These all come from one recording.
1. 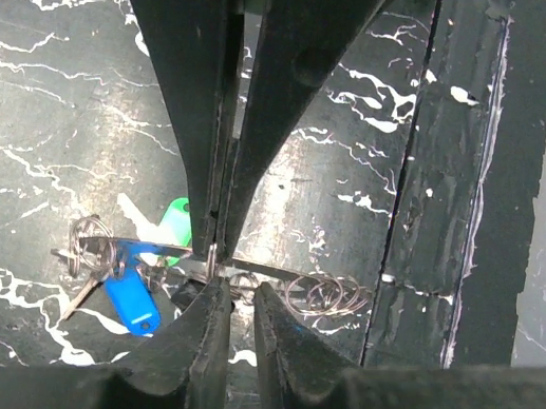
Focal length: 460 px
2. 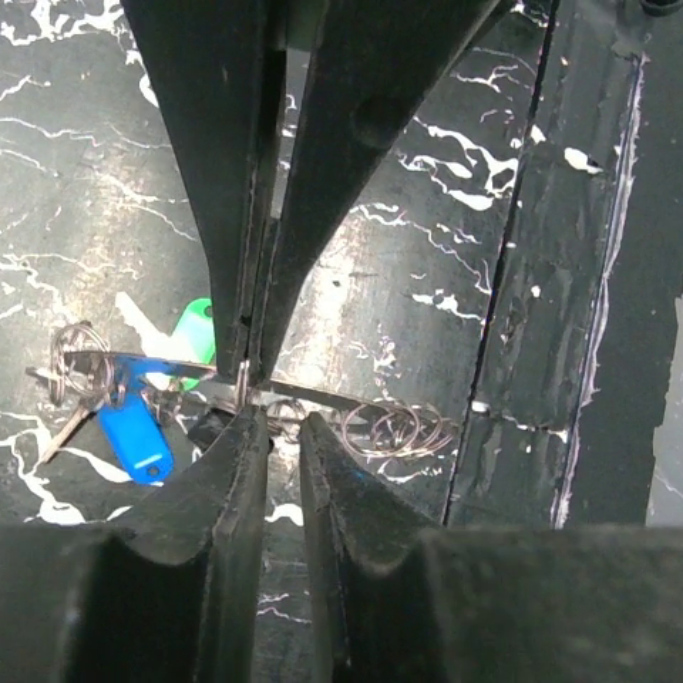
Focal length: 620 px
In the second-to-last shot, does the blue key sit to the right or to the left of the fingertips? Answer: left
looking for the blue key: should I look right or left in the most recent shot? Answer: left
